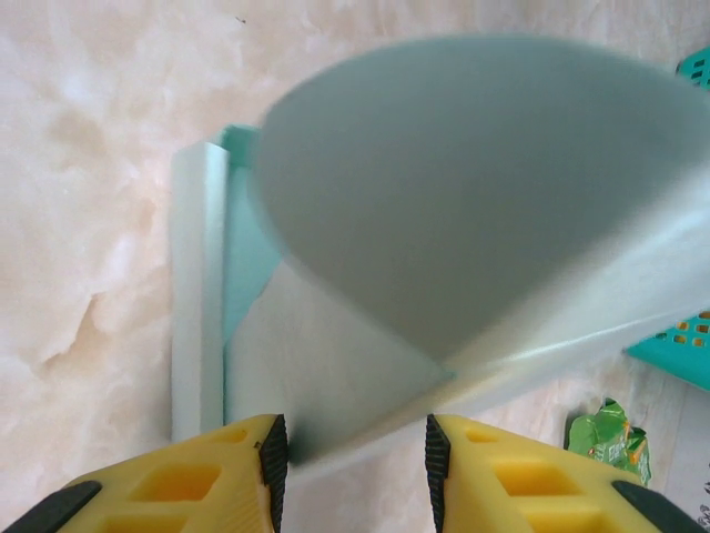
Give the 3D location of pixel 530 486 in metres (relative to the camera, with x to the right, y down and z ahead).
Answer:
(0.029, 0.036, 0.072)

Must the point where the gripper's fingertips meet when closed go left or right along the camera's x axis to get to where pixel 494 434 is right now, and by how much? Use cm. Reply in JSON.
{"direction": "right", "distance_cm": 2.5}

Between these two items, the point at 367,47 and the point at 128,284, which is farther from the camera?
the point at 367,47

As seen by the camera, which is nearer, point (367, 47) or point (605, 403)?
point (367, 47)

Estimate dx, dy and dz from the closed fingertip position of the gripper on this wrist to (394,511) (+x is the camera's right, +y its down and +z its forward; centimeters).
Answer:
(2.0, 9.0, 13.3)

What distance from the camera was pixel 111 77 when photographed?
0.430 ft

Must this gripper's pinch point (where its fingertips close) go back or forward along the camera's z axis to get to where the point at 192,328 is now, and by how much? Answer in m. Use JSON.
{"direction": "forward", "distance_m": 0.050}

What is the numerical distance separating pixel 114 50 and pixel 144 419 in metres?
0.118

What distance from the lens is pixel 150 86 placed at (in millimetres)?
138

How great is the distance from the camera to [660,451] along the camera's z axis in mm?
477

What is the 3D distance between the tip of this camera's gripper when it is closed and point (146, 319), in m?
0.088

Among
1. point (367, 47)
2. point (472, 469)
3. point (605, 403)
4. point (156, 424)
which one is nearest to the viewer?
point (472, 469)

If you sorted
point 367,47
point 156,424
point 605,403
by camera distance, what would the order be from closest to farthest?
1. point 156,424
2. point 367,47
3. point 605,403

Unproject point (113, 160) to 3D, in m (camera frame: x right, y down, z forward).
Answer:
(-0.075, -0.034, 0.134)

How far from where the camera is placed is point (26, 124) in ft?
0.394

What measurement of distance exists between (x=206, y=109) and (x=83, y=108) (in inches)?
1.46

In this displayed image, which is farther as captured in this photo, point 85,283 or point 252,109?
point 252,109

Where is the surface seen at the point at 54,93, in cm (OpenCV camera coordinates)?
(-8.6, -5.1, 12.3)

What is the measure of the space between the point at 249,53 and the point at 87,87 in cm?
5.6

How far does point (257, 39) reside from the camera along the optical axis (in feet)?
0.518

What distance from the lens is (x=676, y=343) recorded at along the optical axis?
336mm

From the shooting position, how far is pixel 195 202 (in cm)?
13.9

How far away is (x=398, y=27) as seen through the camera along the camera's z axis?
0.648 feet

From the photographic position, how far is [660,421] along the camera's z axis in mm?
467

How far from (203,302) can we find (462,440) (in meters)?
0.095
